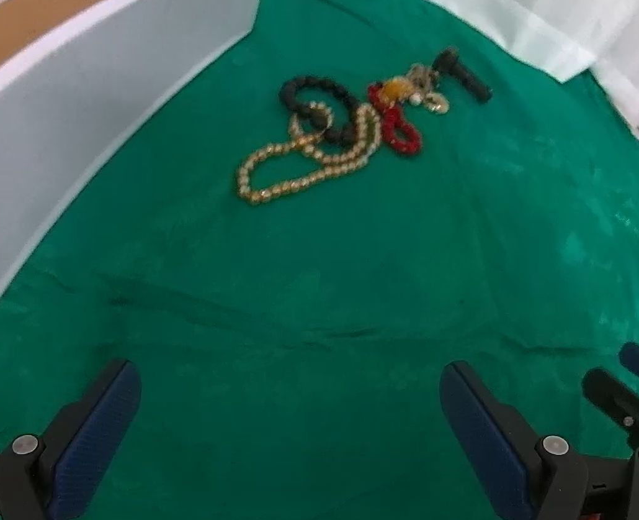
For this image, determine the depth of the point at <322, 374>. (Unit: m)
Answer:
0.172m.
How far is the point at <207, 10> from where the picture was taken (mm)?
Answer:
207mm.
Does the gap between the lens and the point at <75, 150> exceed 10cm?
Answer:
Yes.
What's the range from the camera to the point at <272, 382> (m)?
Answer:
0.164m.
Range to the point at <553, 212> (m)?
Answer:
0.305m.
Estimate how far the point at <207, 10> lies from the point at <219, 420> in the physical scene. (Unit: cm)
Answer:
24.5cm.
